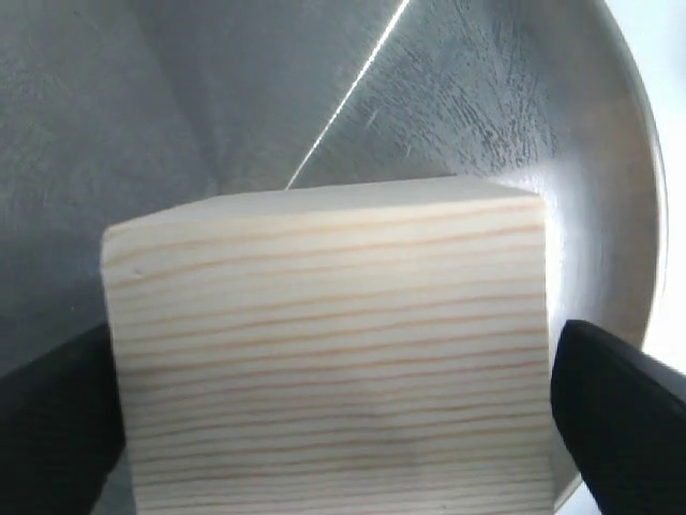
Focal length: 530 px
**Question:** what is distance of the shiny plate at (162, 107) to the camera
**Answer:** 7 inches.

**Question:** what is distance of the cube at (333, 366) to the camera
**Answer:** 3 inches.

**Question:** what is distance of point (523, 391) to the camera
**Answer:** 4 inches.

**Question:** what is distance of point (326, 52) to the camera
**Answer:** 6 inches.

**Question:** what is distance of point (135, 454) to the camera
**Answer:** 4 inches.

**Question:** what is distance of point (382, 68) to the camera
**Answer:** 6 inches.

